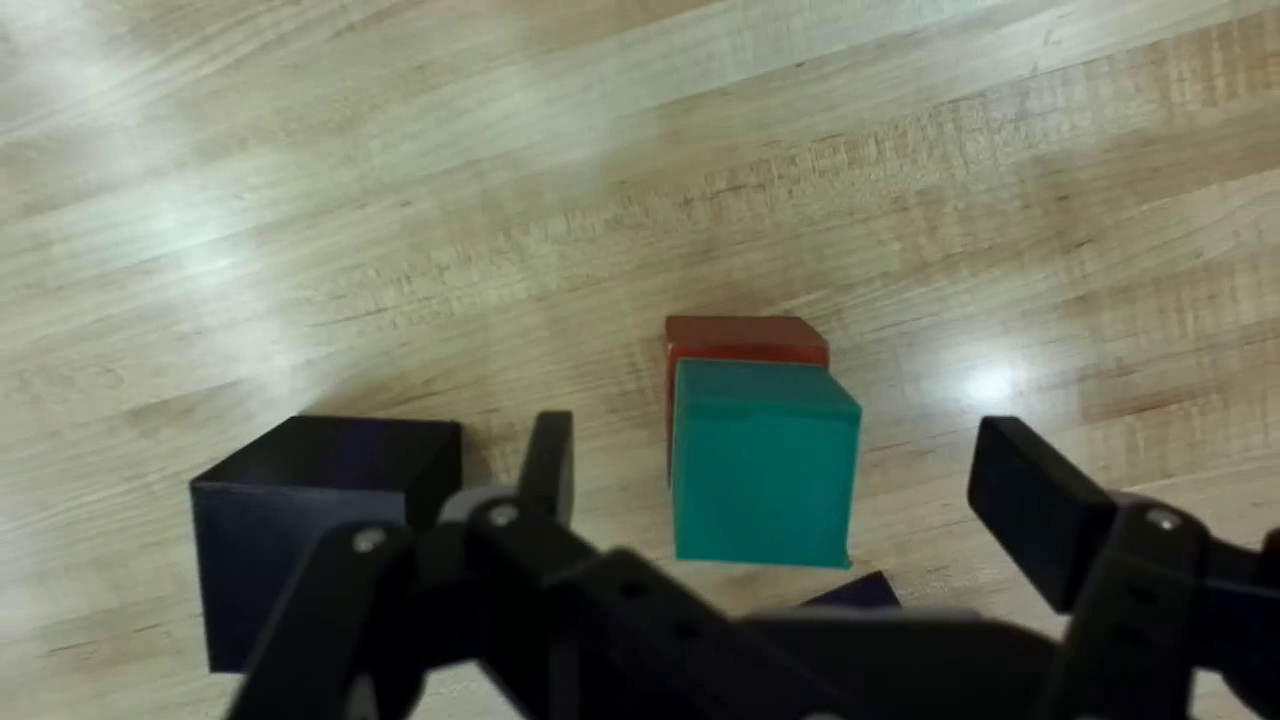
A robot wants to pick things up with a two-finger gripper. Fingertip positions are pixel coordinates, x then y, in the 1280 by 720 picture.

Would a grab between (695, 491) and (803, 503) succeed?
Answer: No

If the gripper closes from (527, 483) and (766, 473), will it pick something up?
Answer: No

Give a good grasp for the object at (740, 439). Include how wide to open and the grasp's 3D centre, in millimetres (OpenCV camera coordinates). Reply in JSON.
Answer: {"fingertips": [[634, 431], [870, 440]], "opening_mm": 67, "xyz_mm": [32, 22, 209]}

